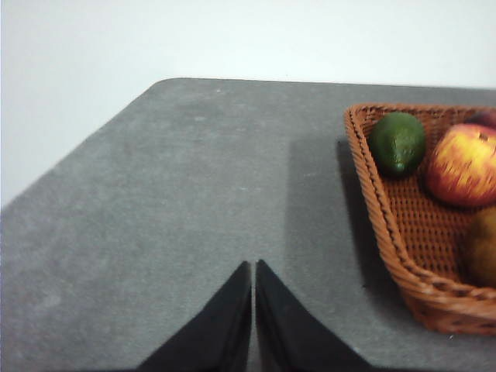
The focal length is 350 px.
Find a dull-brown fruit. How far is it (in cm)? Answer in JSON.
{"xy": [482, 246], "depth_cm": 23.9}
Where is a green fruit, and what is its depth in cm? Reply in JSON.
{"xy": [397, 142], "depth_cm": 34.8}
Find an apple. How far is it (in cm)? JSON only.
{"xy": [464, 164], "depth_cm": 29.8}
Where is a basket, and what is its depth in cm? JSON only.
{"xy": [387, 225], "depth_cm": 23.1}
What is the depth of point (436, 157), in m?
0.318
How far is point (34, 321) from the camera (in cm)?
23.7
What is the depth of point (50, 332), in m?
0.230
